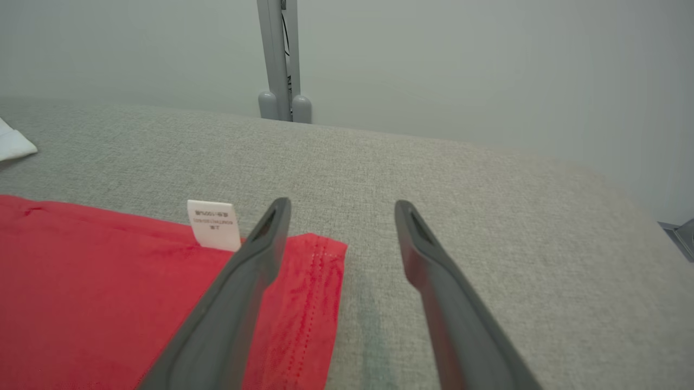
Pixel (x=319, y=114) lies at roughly 55.2 centimeters from the camera.
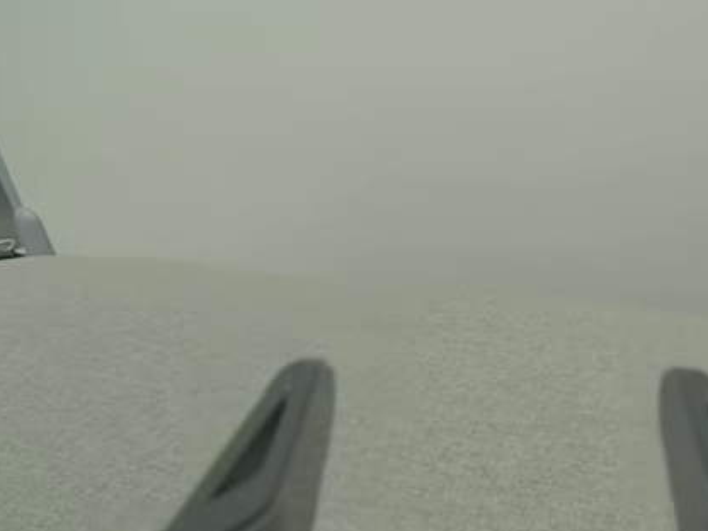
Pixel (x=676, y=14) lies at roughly 57.9 centimeters from the camera.
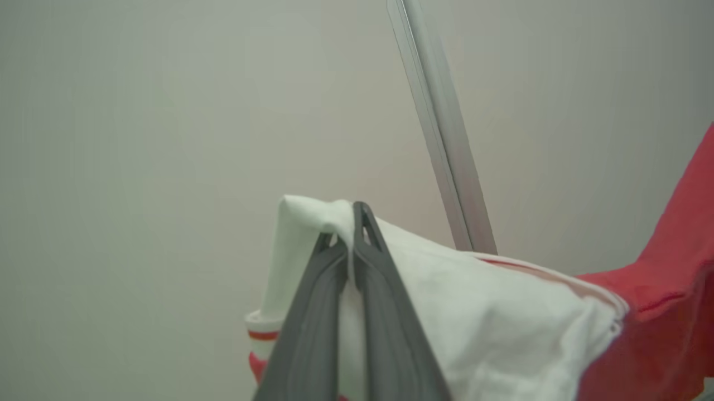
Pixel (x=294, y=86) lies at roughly 39.6 centimeters from the camera.
